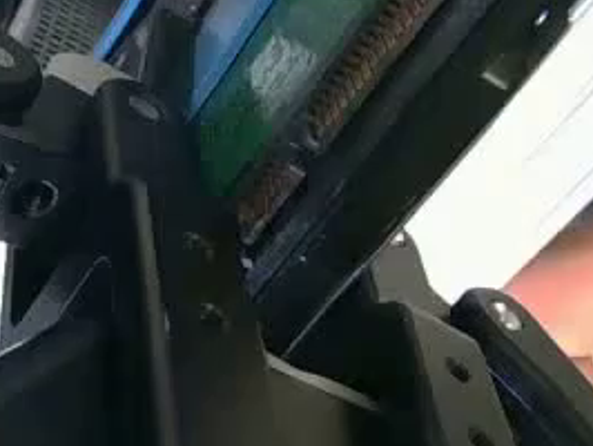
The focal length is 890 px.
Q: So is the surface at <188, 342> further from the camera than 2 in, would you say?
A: Yes
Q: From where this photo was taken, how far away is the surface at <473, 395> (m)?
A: 0.101 m, roughly.
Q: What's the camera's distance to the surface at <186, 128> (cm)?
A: I'd say 12.0 cm.
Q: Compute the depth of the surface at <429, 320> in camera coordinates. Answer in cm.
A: It's about 11.1 cm away.
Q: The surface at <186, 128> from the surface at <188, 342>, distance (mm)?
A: Close to 46 mm.
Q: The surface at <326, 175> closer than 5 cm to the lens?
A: No
